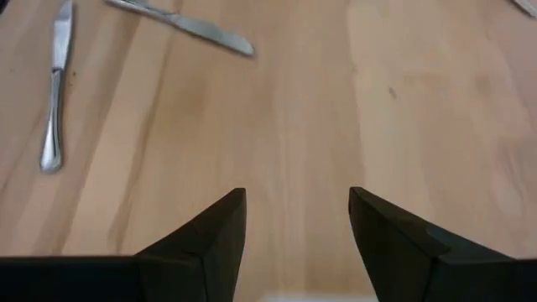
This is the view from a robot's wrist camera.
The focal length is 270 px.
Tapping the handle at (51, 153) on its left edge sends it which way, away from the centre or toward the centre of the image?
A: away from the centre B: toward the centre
B: toward the centre
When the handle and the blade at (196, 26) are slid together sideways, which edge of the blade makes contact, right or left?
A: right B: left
B: left
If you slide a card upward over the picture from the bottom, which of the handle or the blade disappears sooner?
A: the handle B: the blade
A: the handle
